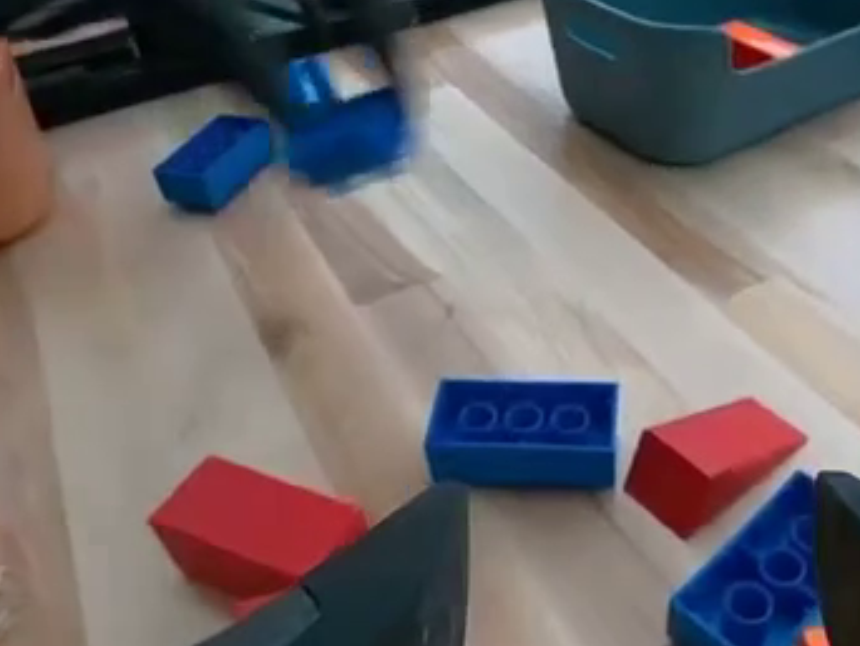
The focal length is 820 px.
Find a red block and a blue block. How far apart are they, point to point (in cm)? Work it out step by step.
Red block: at (707, 453), depth ≈ 26.6 cm
Blue block: at (521, 433), depth ≈ 27.8 cm
Offset across the image ≈ 6.1 cm
Depth offset = 27.8 - 26.6 = 1.2 cm
Total distance = sqrt(offset across the image^2 + depth offset^2) = sqrt(6.1^2 + 1.2^2) = 6.2 cm
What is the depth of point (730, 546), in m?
0.236
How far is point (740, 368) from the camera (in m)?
0.322
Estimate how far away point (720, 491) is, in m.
0.264
